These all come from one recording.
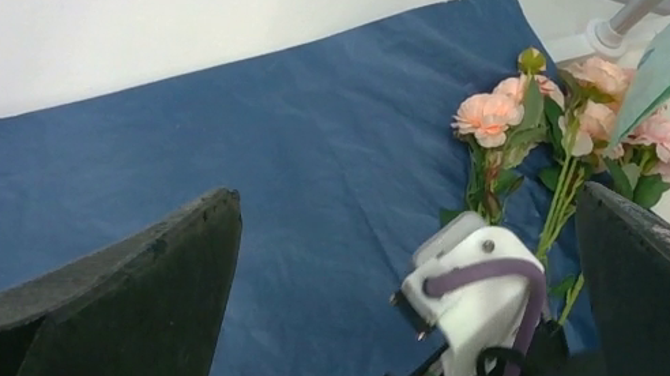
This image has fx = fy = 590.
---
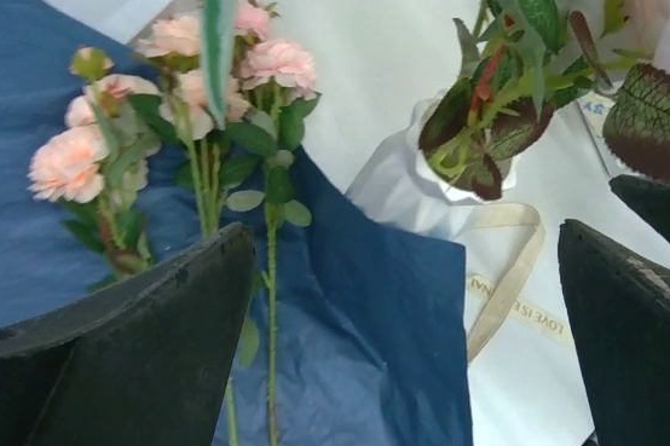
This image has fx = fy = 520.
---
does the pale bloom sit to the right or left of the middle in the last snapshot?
left
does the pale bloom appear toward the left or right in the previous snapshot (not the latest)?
right
